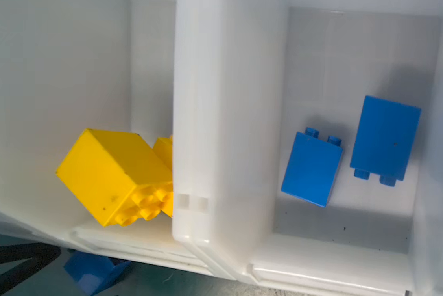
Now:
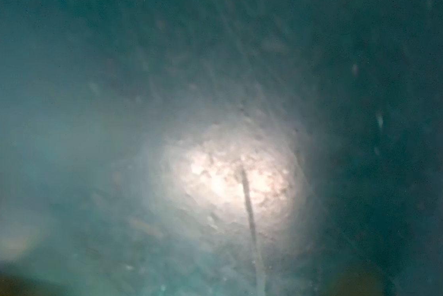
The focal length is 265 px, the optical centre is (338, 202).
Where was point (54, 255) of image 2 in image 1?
out of view
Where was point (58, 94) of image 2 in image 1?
out of view
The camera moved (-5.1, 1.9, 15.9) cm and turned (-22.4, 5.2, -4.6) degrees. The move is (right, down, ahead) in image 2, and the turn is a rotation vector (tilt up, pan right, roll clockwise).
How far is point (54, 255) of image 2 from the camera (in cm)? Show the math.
Match in image 1: out of view, so can't triangulate
Estimated depth ~ 9.1 cm
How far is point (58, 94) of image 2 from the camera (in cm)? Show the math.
Match in image 1: out of view, so can't triangulate
Estimated depth ~ 6.5 cm
